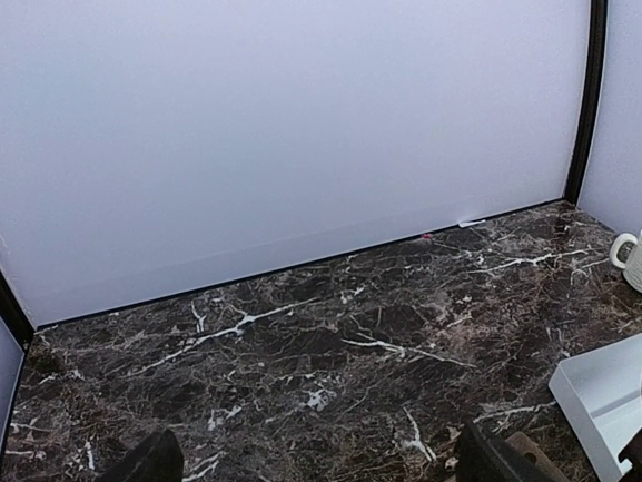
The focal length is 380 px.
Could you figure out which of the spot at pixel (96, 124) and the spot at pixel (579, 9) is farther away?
The spot at pixel (579, 9)
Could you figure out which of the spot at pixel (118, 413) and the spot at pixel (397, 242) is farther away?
The spot at pixel (397, 242)
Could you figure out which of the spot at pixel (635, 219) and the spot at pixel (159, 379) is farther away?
The spot at pixel (635, 219)
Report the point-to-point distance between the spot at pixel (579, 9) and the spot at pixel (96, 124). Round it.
Around 92 cm
